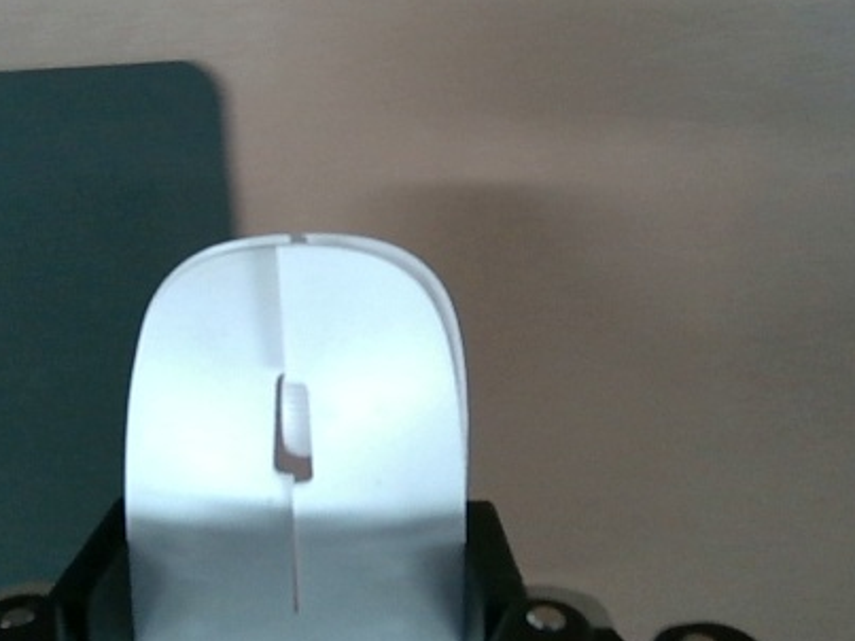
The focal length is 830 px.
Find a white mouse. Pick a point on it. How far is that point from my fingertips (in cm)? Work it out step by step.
Where the fingertips would meet: at (303, 566), depth ≈ 16.4 cm
White mouse: at (298, 480), depth ≈ 13.6 cm
Forward = object depth - fingertip depth = 13.6 - 16.4 = -2.8 cm
Right of the fingertips ≈ 0.1 cm
Down from the fingertips ≈ -2.5 cm
Distance = √(forward² + right² + down²) = √((-2.8)² + 0.1² + (-2.5)²) = 3.8 cm
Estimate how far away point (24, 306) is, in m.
0.232
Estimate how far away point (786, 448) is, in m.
0.230
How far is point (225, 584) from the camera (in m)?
0.138
